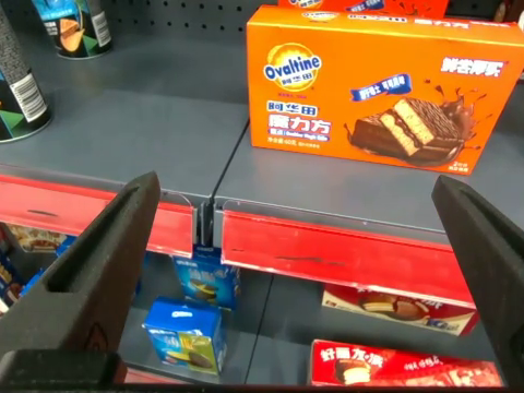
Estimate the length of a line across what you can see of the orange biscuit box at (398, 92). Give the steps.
True size: about 17.2 cm
Edges: (249, 81), (506, 100)
Size in pixels = sqrt((506 - 249)^2 + (100 - 81)^2) = 258 px
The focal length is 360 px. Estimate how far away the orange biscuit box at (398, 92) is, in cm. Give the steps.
Distance from the camera = focal length * true size / size in pixels = 360 * 17.2 / 258 = 24.0 cm
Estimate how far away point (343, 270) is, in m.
0.243
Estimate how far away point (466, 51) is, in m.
0.213
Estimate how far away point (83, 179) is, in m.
0.274
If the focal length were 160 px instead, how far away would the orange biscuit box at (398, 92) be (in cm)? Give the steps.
Distance from the camera = focal length * true size / size in pixels = 160 * 17.2 / 258 = 10.7 cm
